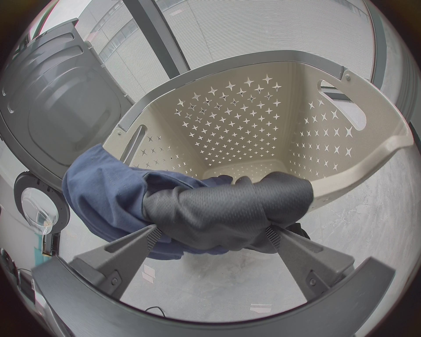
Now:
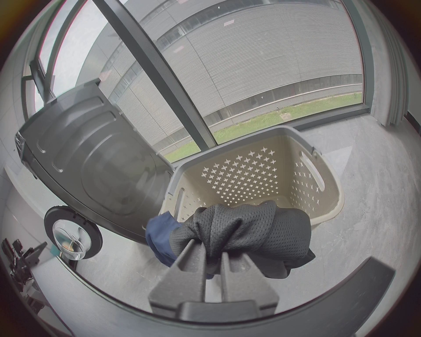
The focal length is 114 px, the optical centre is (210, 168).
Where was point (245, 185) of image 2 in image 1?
[233, 137]
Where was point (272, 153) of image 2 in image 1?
[277, 87]
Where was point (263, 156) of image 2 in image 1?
[264, 91]
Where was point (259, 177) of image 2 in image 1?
[254, 125]
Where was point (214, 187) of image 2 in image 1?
[191, 134]
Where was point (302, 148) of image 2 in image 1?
[324, 75]
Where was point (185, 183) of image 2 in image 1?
[149, 120]
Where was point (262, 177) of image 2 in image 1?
[258, 126]
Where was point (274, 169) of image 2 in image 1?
[276, 116]
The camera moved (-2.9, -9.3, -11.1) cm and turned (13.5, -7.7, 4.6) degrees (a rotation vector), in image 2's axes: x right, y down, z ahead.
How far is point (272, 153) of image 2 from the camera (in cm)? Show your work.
Same point in image 1: (277, 87)
Lens distortion: too large to triangulate
Depth by eye ~ 31.8 cm
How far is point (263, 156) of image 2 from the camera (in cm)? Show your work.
Same point in image 1: (264, 91)
Lens distortion: too large to triangulate
Depth by eye ~ 33.4 cm
